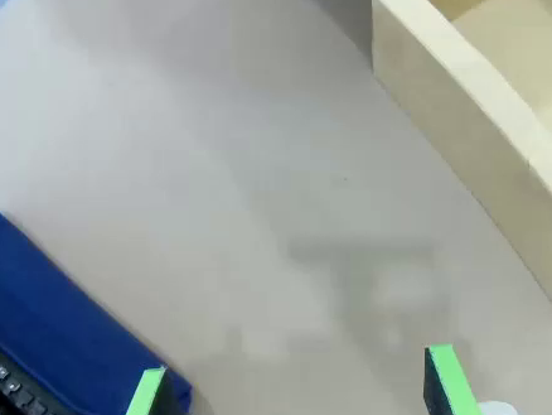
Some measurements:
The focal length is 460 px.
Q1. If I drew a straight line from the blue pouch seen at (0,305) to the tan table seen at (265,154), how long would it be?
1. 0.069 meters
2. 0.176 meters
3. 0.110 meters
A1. 2

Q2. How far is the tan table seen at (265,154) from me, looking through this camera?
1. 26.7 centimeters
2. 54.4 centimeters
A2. 1

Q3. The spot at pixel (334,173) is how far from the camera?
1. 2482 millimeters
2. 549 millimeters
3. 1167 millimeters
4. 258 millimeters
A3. 4

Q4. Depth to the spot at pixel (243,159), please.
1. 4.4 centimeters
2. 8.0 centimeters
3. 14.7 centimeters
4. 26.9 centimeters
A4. 4

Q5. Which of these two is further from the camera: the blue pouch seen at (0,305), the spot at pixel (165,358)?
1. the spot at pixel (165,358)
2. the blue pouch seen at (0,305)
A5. 1

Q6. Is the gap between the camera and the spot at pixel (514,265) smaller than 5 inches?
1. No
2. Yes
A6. 1

